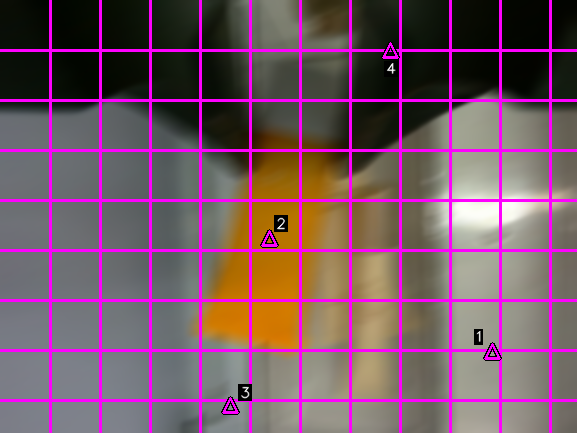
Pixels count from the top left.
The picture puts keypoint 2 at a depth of 5.2 inches.
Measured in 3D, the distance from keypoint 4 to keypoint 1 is 7.5 inches.
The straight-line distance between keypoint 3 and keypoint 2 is 6.6 inches.
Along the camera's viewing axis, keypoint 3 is 9.7 inches out.
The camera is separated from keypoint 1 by 7.9 inches.
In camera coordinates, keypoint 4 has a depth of 2.7 inches.
